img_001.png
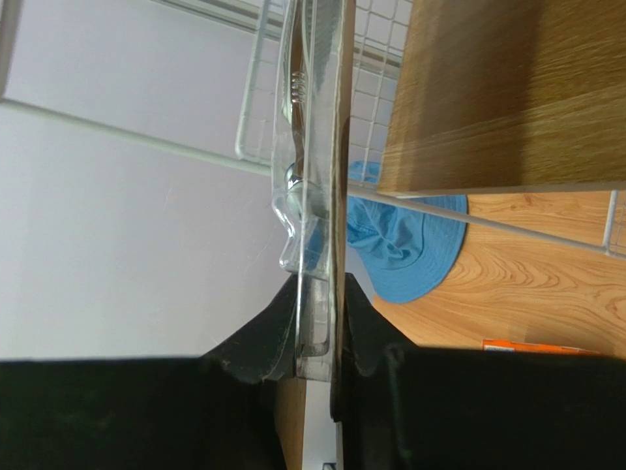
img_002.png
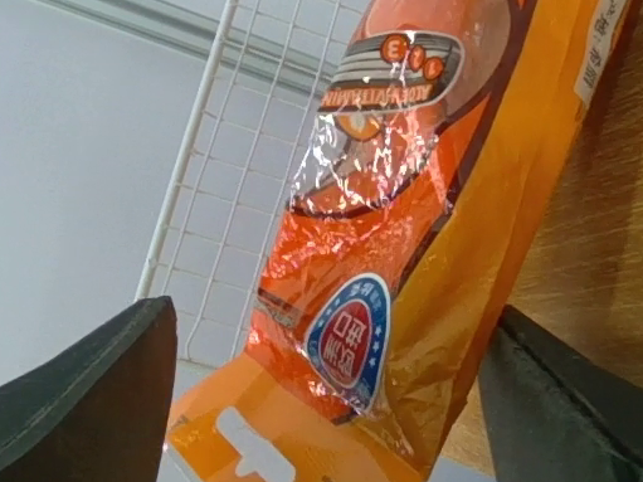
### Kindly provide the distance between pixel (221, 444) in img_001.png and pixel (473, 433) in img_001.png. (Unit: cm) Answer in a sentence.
The real-world distance between pixel (221, 444) in img_001.png and pixel (473, 433) in img_001.png is approximately 2.8 centimeters.

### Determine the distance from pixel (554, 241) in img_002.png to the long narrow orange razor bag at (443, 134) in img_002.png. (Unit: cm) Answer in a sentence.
The estimated distance from the long narrow orange razor bag at (443, 134) in img_002.png to pixel (554, 241) in img_002.png is 4.8 centimeters.

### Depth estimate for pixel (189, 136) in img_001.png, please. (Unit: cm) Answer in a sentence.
Relative to the camera, pixel (189, 136) in img_001.png sits at a depth of 65.1 centimeters.

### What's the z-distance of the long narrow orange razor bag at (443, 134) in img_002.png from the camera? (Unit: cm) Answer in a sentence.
Looking through the camera, the long narrow orange razor bag at (443, 134) in img_002.png is about 13.2 centimeters away.

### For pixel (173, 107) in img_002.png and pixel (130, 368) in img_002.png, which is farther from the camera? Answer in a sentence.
From the camera's viewpoint, the farther of pixel (173, 107) in img_002.png and pixel (130, 368) in img_002.png is pixel (173, 107) in img_002.png.

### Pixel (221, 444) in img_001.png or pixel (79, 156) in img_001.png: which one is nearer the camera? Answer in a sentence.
Between pixel (221, 444) in img_001.png and pixel (79, 156) in img_001.png, the lens is nearest to pixel (221, 444) in img_001.png.

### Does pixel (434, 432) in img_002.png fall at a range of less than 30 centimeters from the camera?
Yes

